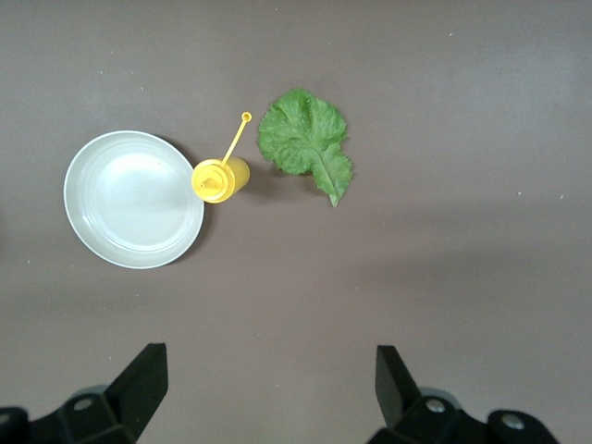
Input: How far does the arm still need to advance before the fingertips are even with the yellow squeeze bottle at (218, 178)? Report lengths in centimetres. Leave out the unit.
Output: 22.5
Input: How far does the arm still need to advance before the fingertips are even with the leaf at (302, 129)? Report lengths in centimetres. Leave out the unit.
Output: 35.1
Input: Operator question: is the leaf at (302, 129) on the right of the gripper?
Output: yep
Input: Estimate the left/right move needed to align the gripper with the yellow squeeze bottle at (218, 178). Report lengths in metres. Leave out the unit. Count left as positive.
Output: 0.071
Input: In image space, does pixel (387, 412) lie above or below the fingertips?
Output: below
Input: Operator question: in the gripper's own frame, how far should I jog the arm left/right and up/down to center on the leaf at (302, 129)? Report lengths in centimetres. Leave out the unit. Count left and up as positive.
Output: [-2.1, 15.0]
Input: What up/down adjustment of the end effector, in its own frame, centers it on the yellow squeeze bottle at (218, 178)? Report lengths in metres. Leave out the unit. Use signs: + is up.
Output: 0.082
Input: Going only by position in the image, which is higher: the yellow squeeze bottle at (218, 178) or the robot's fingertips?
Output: the yellow squeeze bottle at (218, 178)
